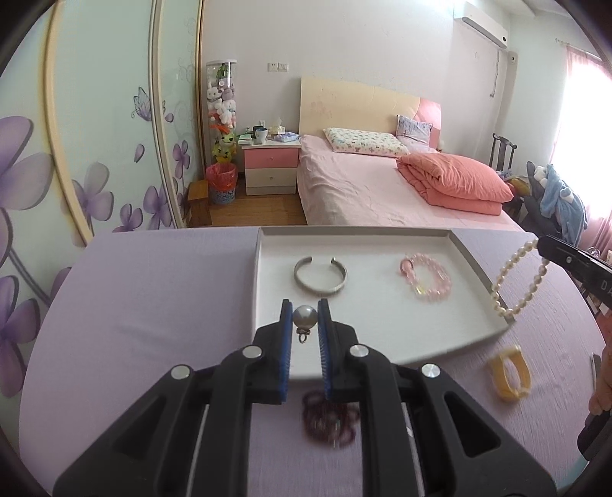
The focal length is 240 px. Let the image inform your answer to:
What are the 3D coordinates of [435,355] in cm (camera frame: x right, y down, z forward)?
(12.6, 10.2, 18.4)

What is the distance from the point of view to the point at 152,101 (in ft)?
2.870

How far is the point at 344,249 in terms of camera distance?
1.120ft

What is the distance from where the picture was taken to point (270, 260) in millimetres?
313

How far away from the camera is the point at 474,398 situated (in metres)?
0.168

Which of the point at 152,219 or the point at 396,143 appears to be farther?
the point at 396,143

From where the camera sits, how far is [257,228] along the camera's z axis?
373 mm

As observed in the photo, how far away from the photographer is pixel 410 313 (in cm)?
26.1

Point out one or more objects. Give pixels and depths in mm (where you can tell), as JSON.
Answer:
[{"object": "silver cuff", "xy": [320, 273], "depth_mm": 302}, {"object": "dark red bead string", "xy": [329, 417]}, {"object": "yellow watch", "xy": [509, 377]}, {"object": "pearl earring", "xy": [304, 317], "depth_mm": 119}, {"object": "tray", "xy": [474, 268], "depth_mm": 297}, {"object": "pink bead bracelet", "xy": [427, 277]}]

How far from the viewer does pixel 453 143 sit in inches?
85.06

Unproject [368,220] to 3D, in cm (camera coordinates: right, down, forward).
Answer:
(26.8, -12.3, 96.8)

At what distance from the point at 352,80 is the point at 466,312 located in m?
2.157

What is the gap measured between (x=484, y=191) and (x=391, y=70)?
147.7cm

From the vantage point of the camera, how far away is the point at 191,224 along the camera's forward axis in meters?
1.576

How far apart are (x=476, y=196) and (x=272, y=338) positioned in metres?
1.460

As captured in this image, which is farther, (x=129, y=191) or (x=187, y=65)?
(x=187, y=65)

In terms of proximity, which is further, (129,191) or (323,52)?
(323,52)

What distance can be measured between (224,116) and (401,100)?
1.614 m
